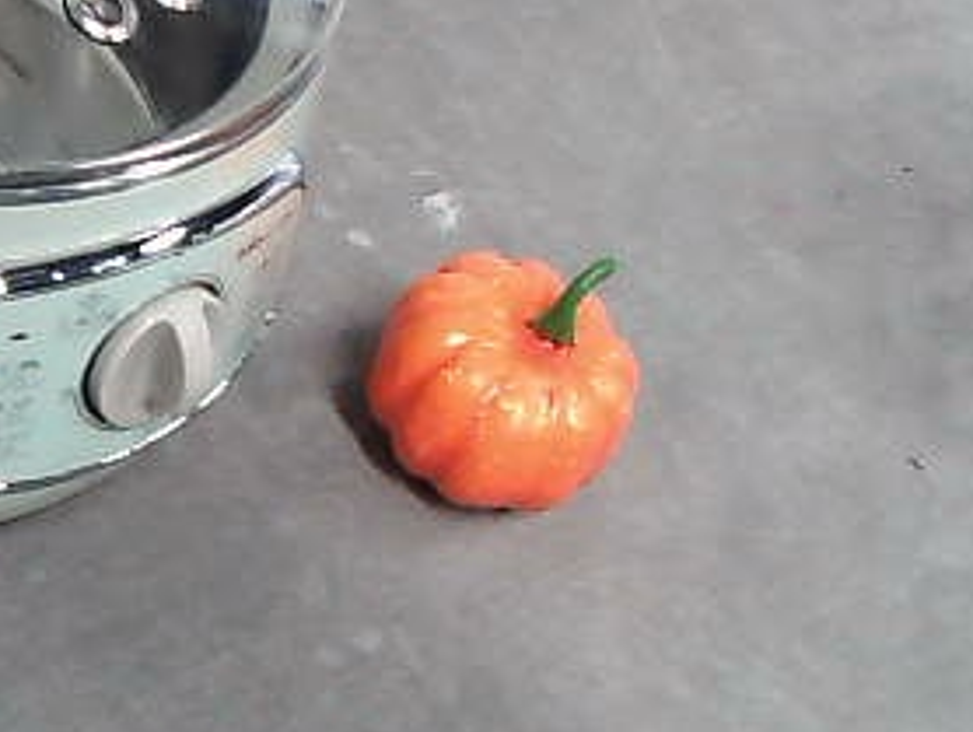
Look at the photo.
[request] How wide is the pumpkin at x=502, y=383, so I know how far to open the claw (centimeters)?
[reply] 8.3
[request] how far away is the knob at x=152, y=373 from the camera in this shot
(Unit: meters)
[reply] 0.382
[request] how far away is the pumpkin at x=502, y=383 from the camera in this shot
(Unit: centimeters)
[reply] 47.0
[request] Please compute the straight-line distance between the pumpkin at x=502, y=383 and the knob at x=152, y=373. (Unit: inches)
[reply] 4.9
